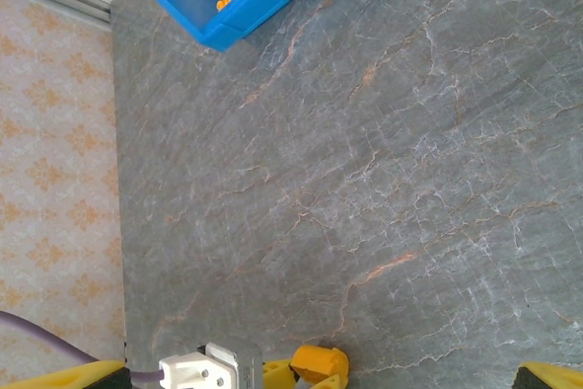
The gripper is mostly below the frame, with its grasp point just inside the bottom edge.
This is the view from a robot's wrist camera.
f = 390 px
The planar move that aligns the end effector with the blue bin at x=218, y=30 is 11.0 cm left and 8.9 cm up.
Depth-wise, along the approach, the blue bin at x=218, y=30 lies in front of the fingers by 39.8 cm.
